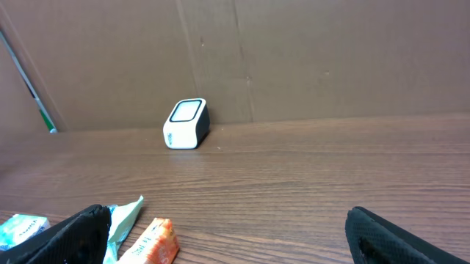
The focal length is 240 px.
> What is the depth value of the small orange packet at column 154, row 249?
The camera is 0.266 metres from the small orange packet at column 154, row 249.
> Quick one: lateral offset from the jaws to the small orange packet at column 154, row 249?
0.089 metres left to line up with the small orange packet at column 154, row 249.
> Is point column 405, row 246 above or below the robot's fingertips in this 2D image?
Point column 405, row 246 appears below the robot's fingertips in the 2D image.
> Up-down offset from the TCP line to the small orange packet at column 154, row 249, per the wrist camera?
Approximately 0.161 metres down.
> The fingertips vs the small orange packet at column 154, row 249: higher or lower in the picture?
In the picture, the fingertips appear higher than the small orange packet at column 154, row 249.
